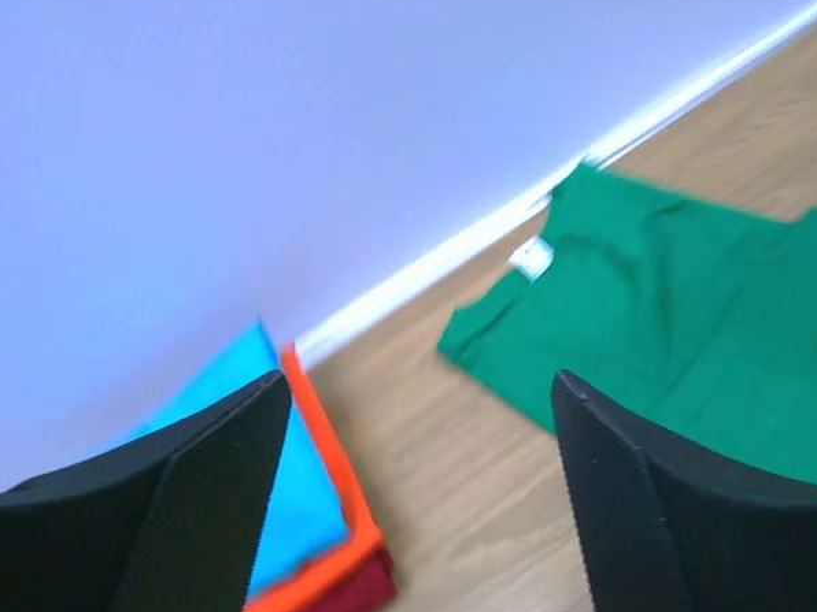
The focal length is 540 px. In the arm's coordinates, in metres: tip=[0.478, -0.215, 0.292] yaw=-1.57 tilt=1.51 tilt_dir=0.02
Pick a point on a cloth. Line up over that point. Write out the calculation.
Cloth: at (277, 604)
Going straight down, the gripper lands at: (581, 568)
Gap right in the picture ≈ -0.195 m
Gap up in the picture ≈ -0.018 m
Picture right, in the arm's axes = (cos(yaw), sin(yaw)) = (cos(-1.57), sin(-1.57)) = (0.001, -1.000)
Picture up, in the arm's axes = (-sin(yaw), cos(yaw)) = (1.000, 0.001)
Move = gap right · picture right + gap up · picture up = -0.195 · (0.001, -1.000) + (-0.018) · (1.000, 0.001) = (-0.018, 0.195) m
Target = tip + move = (0.478, -0.215) + (-0.018, 0.195) = (0.460, -0.020) m
Distance to move = √((-0.018)² + 0.195²) = 0.196 m
Lined up before the move (within 0.02 m)? 0.196 ≥ 0.02, so no
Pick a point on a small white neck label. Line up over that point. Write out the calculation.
Small white neck label: at (533, 258)
Going straight down, the gripper lands at: (581, 568)
Gap right in the picture ≈ 0.000 m
Gap up in the picture ≈ 0.257 m
Picture right, in the arm's axes = (cos(yaw), sin(yaw)) = (cos(-1.57), sin(-1.57)) = (0.001, -1.000)
Picture up, in the arm's axes = (-sin(yaw), cos(yaw)) = (1.000, 0.001)
Move = gap right · picture right + gap up · picture up = 0.000 · (0.001, -1.000) + 0.257 · (1.000, 0.001) = (0.257, 0.000) m
Target = tip + move = (0.478, -0.215) + (0.257, 0.000) = (0.735, -0.215) m
Distance to move = √(0.257² + 0.000²) = 0.257 m
Lined up before the move (within 0.02 m)? 0.257 ≥ 0.02, so no
